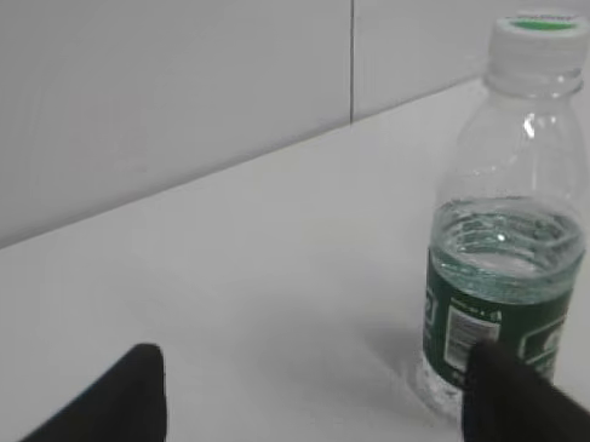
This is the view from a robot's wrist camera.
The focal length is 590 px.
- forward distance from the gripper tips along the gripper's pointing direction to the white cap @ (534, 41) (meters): 0.100
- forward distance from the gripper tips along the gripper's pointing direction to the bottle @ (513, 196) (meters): 0.115
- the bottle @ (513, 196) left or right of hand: right
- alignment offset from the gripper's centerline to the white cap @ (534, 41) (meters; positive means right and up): 0.071, 0.057
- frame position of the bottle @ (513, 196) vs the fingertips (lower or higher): higher
